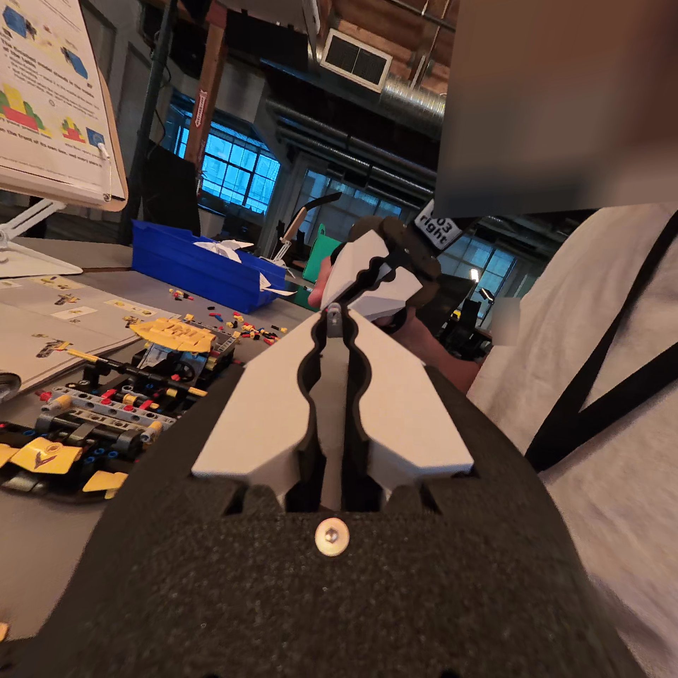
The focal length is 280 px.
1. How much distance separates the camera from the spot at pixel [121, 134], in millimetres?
4211 mm, roughly.
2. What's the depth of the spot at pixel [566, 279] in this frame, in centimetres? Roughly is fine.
Depth: 25 cm.
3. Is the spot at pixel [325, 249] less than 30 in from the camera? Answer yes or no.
No.
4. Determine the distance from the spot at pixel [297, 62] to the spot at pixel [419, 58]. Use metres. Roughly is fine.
Around 3.46 m.
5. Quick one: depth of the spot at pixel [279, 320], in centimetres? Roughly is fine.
The depth is 68 cm.
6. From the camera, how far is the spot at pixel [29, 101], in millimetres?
Approximately 362 mm.
